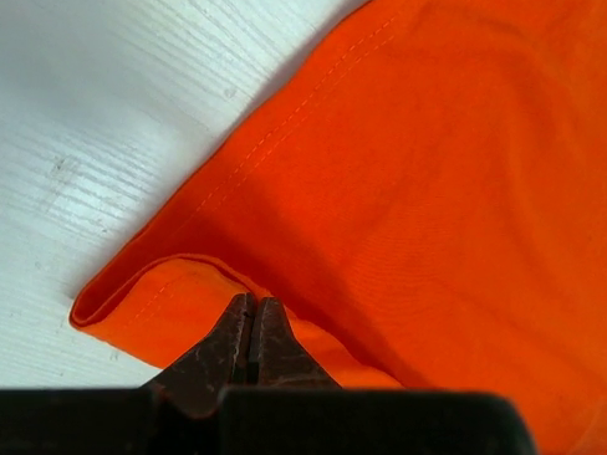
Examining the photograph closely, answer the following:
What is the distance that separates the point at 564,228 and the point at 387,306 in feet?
0.40

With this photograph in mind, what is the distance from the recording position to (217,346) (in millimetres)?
99

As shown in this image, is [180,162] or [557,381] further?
[557,381]

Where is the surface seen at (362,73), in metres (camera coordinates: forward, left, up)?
(0.204, -0.024, 0.063)

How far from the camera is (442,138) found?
0.24 metres

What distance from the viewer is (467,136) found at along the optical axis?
0.24 metres

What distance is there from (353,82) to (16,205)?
0.14 m

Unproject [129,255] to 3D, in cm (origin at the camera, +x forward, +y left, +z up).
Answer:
(20.5, 7.4, -1.2)

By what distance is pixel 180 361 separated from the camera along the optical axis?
0.299ft

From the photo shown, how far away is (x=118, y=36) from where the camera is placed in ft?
0.54

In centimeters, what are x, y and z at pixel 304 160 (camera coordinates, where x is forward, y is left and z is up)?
(21.4, 0.0, 2.9)

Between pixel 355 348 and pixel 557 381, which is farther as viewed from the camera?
pixel 557 381

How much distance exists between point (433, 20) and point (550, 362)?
0.30 metres

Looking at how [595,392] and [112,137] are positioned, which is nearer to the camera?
[112,137]

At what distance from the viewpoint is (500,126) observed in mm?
246

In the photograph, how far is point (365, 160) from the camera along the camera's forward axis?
8.94 inches

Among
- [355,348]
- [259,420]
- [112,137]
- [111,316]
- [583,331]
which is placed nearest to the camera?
[259,420]

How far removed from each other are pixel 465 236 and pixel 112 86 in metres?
0.20

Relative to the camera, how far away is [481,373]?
0.36m

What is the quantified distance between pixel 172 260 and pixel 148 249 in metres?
0.01

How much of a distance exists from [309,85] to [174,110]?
5.4 cm

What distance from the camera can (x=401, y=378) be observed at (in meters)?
0.32

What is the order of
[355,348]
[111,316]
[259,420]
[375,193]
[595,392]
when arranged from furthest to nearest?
1. [595,392]
2. [355,348]
3. [375,193]
4. [111,316]
5. [259,420]
